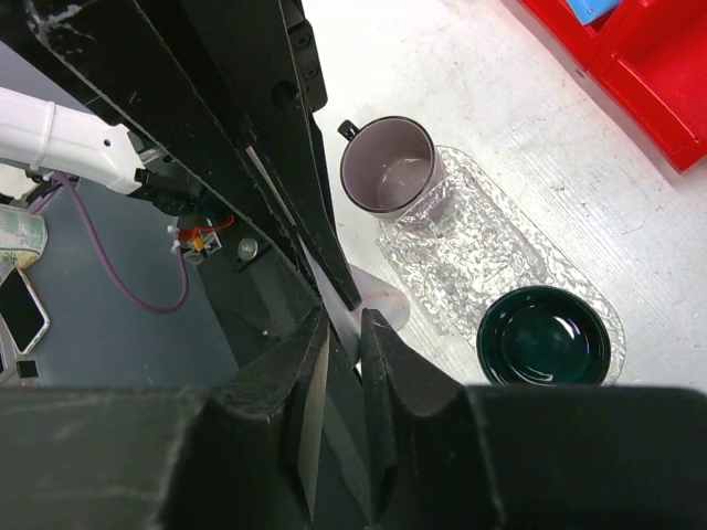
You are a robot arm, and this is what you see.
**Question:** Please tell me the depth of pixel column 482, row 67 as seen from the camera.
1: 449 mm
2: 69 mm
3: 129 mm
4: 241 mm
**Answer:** 1

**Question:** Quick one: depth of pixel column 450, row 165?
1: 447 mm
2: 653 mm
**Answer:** 1

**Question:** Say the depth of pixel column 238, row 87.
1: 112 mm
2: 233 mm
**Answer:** 1

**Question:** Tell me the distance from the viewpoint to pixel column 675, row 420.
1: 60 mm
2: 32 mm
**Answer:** 2

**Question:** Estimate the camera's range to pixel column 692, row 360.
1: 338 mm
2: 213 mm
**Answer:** 1

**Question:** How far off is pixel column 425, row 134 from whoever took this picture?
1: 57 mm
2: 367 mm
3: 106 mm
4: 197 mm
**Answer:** 2

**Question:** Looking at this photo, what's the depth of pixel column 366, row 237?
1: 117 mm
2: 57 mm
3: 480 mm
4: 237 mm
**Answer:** 3

